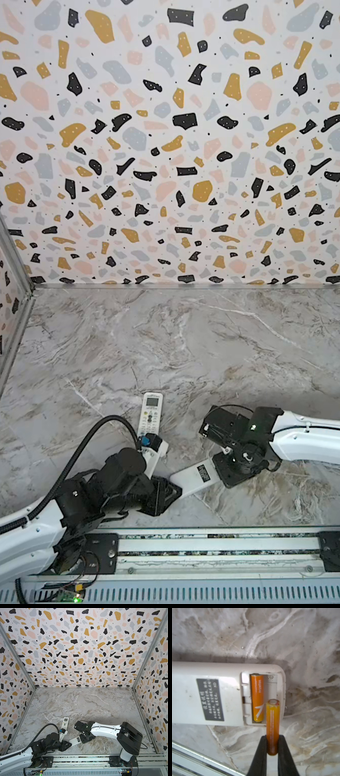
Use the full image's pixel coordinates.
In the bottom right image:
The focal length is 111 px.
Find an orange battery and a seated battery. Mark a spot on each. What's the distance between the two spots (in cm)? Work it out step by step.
Orange battery: pixel (272, 717), depth ≈ 8.1 cm
Seated battery: pixel (257, 698), depth ≈ 9.0 cm
Gap in the image plane ≈ 1.7 cm
Depth gap = 9.0 − 8.1 = 0.9 cm
Straight-line distance = √(gap in the image plane² + depth gap²) = √(1.7² + 0.9²) = 1.9 cm
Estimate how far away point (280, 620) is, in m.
0.083
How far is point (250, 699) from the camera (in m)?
0.091
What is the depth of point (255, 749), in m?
0.132
